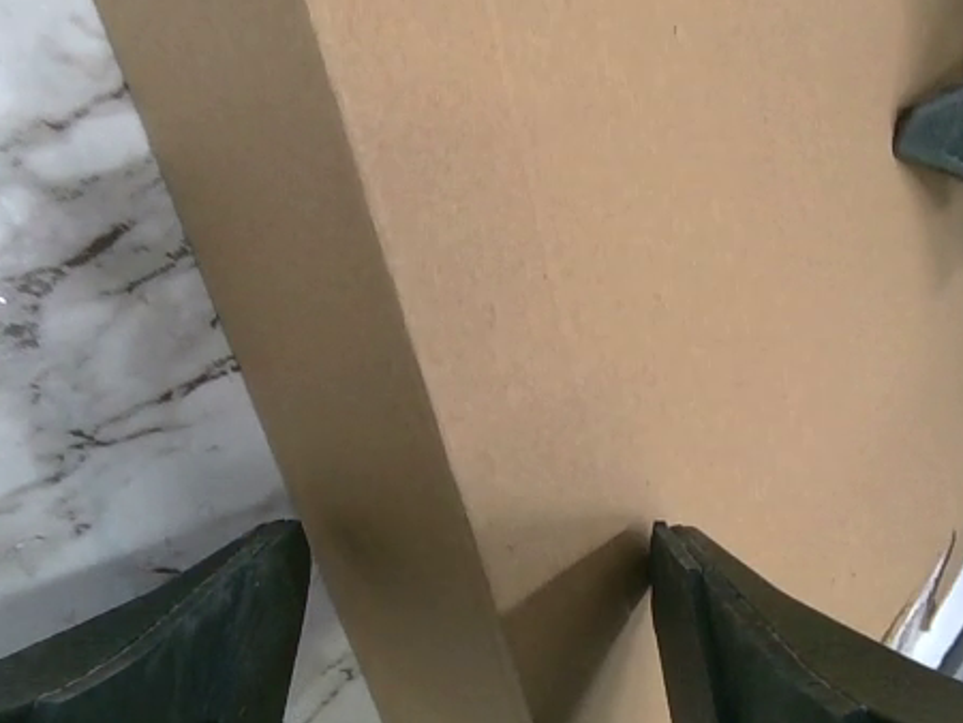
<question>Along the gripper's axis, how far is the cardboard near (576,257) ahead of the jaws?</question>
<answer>Approx. 2.8 cm.</answer>
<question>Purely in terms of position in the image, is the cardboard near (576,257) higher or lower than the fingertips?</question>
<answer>The cardboard near (576,257) is higher in the image.</answer>
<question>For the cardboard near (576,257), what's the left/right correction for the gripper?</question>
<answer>Looks like 1.7 cm to the right.</answer>
